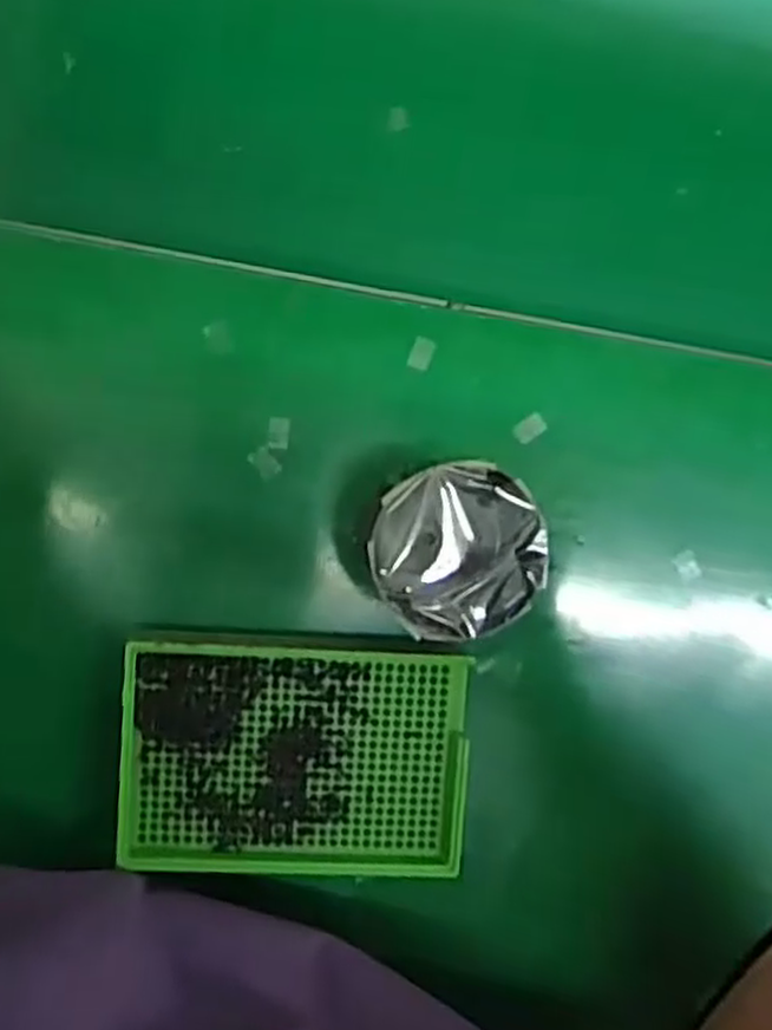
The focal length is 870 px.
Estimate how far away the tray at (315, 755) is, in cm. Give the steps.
Opposite edges: (120, 755), (468, 755)
True size ≈ 14.2 cm
Size in pixels = 468 − 120 = 348 px
Distance = focal length × true size ÷ size in pixels = 870 × 14.2 ÷ 348 = 35.5 cm
